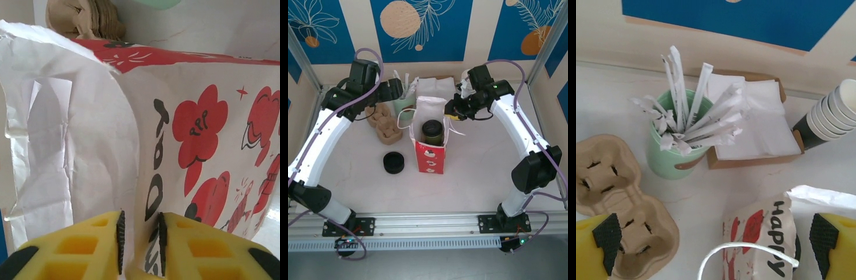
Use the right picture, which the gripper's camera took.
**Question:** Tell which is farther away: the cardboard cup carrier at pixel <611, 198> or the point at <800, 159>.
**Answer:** point at <800, 159>

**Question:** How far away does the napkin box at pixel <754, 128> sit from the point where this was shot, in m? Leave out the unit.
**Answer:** 0.503

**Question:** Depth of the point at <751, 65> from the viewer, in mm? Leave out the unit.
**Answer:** 574

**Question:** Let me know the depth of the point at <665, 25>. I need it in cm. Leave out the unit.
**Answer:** 45.0

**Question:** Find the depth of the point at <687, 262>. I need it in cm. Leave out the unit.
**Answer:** 39.8

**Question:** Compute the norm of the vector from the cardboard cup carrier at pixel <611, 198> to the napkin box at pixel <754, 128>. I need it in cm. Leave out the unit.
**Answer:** 31.5

